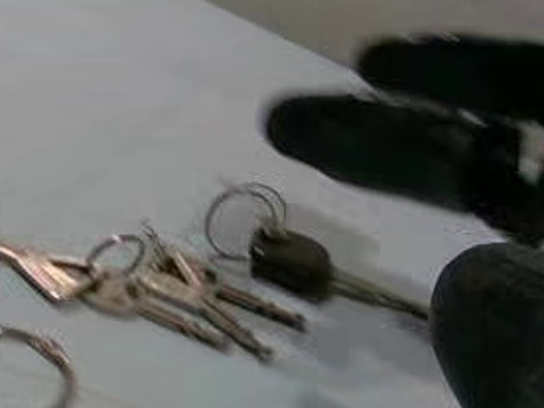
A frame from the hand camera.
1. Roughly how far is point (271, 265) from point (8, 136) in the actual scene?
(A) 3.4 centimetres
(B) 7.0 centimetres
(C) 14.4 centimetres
(C)
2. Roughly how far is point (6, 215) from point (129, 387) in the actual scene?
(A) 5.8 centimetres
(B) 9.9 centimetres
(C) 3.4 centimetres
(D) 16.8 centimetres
(B)
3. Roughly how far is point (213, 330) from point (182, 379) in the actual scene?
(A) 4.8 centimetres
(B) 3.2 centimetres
(B)
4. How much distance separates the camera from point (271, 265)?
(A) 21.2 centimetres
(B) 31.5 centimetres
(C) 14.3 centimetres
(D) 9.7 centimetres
(B)
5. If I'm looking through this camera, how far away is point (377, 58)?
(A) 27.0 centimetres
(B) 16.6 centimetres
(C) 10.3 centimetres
(A)
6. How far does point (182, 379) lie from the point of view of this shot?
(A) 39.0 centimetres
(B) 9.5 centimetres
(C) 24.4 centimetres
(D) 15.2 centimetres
(C)
